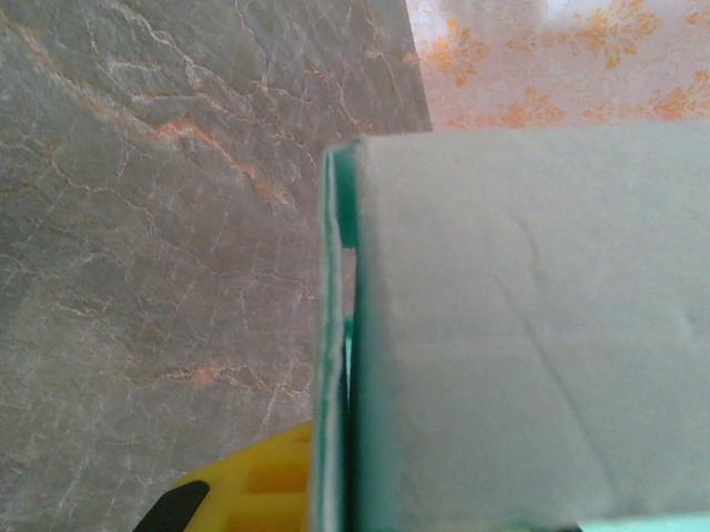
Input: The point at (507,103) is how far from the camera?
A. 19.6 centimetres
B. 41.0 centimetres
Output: B.
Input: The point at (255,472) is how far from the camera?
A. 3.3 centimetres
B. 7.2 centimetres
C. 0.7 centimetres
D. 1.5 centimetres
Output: B.
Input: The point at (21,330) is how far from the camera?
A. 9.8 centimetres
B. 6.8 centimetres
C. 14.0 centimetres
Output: C.
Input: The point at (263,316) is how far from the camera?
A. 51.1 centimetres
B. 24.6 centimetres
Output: B.
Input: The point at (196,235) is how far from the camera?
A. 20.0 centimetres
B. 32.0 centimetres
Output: A.
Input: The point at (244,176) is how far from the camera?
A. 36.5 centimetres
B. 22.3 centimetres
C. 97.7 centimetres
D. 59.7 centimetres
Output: B.
